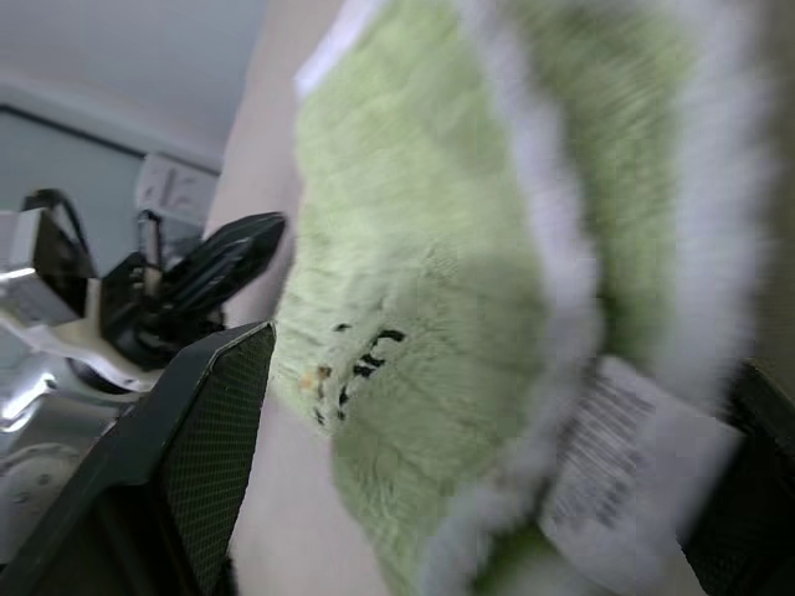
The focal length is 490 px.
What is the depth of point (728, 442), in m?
0.063
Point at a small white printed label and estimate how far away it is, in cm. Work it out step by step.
Position in the image: (644, 456)
Endpoints: (580, 571), (672, 398)
Size in pixels = √((672 - 580)² + (571 - 398)²) = 196 px
True size ≈ 2.8 cm
Distance from the camera = focal length · true size / size in pixels = 490 · 2.8 / 196 = 7.0 cm
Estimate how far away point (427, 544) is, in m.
0.081
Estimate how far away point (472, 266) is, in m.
0.102
